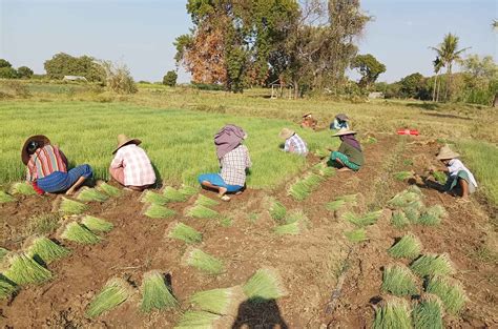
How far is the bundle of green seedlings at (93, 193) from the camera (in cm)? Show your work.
Endpoints: (76, 192), (107, 198)
Physical size ≈ 37.6 cm
Size in pixels = √((107 - 76)² + (198 - 192)²) = 32 px
Focal length ≈ 380 px
Distance from the camera = focal length · physical size / size in pixels = 380 · 37.6 / 32 = 446.5 cm
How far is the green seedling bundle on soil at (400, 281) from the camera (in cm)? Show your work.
Endpoints: (382, 279), (417, 280)
Physical size ≈ 26.3 cm
Size in pixels = √((417 - 382)² + (280 - 279)²) = 35 px
Distance from the camera = focal length · physical size / size in pixels = 380 · 26.3 / 35 = 285.5 cm
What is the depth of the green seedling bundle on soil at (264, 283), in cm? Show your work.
Endpoints: (242, 288), (285, 288)
Physical size ≈ 29.9 cm
Size in pixels = 285 - 242 = 43 px
Distance from the camera = focal length · physical size / size in pixels = 380 · 29.9 / 43 = 264.2 cm
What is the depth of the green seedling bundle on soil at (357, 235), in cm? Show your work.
Endpoints: (345, 236), (366, 231)
Physical size ≈ 21.9 cm
Size in pixels = √((366 - 345)² + (236 - 231)²) = 22 px
Distance from the camera = focal length · physical size / size in pixels = 380 · 21.9 / 22 = 378.3 cm
